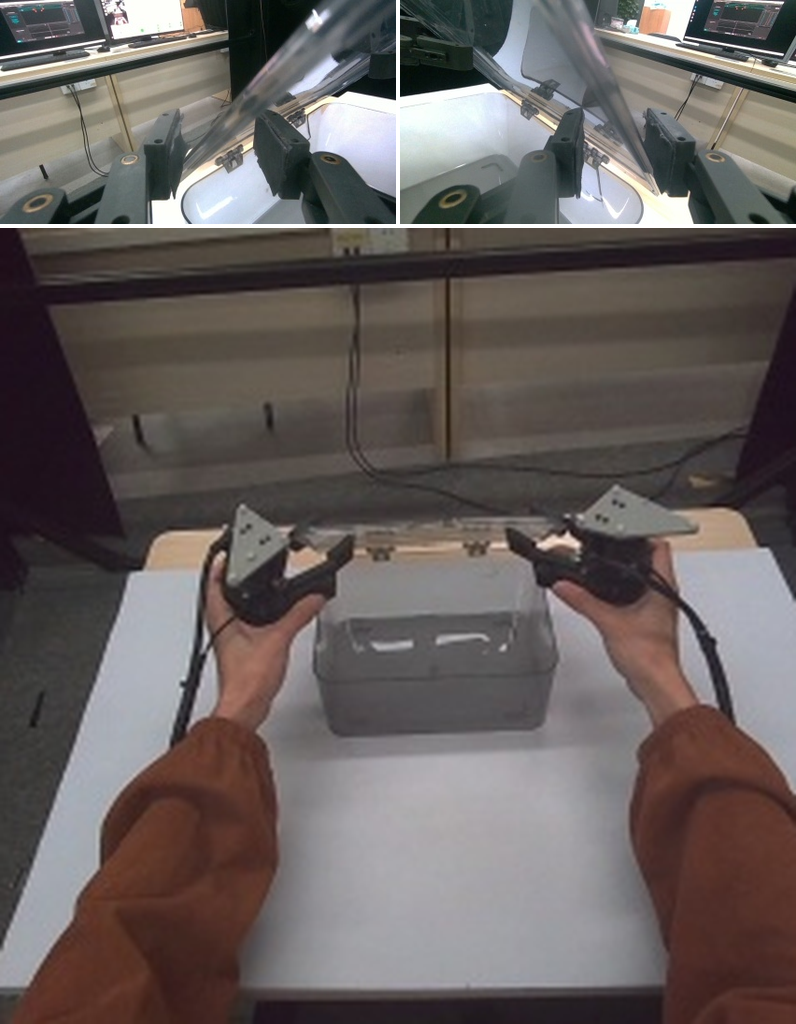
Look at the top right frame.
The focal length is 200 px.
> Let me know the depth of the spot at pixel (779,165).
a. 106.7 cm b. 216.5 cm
a. 106.7 cm
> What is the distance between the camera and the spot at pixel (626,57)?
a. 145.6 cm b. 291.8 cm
a. 145.6 cm
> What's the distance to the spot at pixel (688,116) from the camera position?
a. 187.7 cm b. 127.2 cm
b. 127.2 cm
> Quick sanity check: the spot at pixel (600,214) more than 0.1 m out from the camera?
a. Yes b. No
a. Yes
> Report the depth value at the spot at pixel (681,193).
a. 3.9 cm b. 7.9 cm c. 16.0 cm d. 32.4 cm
b. 7.9 cm
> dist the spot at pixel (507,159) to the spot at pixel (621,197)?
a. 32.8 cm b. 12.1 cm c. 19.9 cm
c. 19.9 cm
